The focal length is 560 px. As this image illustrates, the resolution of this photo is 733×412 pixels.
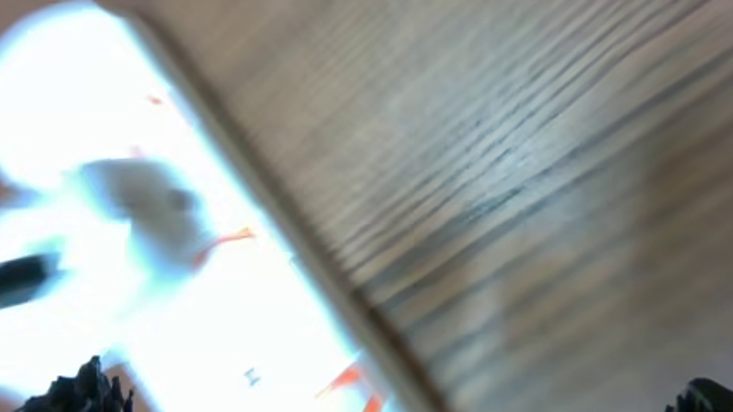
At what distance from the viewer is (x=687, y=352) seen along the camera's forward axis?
0.480 ft

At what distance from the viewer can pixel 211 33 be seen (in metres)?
0.194

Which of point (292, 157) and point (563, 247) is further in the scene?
point (292, 157)

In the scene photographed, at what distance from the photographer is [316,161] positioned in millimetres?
184

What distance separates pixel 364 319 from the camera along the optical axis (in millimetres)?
179

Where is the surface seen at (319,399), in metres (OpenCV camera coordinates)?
(-0.013, 0.055, 0.162)

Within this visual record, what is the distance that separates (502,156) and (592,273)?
42 mm

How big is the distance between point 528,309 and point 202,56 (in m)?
0.137

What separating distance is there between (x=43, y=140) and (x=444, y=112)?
13.3 cm

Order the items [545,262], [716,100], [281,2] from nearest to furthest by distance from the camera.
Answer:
[716,100] < [545,262] < [281,2]

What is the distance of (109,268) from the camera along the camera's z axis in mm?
148

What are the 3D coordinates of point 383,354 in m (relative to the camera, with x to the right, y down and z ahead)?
(0.006, 0.046, 0.175)

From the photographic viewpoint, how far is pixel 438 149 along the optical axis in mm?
168

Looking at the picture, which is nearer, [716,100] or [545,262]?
[716,100]

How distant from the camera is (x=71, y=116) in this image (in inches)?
7.40

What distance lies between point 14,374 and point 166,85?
0.095 meters

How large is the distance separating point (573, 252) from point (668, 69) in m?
0.055

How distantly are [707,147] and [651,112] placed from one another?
0.056 ft

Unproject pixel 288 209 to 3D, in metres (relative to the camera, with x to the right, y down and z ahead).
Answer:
(-0.025, 0.001, 0.189)

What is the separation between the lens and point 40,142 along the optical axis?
194 millimetres

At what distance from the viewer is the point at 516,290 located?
0.163 m

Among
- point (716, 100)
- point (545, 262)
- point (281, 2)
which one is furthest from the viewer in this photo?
point (281, 2)

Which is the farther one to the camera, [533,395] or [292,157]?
[292,157]
